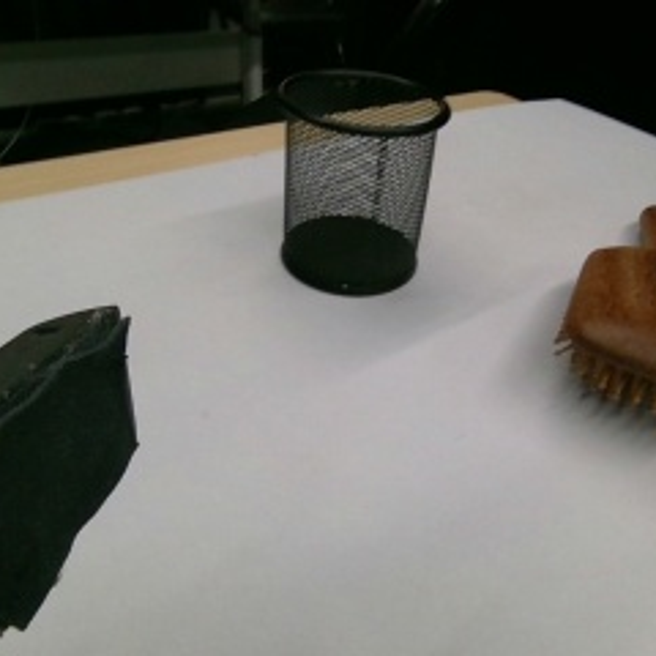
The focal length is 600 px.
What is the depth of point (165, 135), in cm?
202.5
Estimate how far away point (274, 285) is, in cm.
33.8
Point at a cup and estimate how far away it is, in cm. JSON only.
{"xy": [356, 176], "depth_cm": 29.3}
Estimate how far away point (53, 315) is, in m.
0.297
